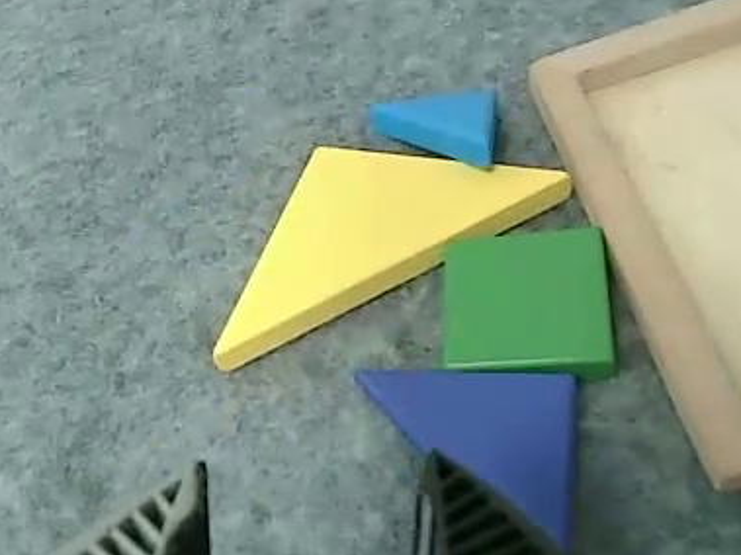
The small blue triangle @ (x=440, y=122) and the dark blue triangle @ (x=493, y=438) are 8 centimetres apart.
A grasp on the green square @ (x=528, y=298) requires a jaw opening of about 3 centimetres.
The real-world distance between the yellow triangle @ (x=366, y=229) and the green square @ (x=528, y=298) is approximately 4 centimetres.
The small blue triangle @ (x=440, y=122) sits 21 centimetres from the camera.
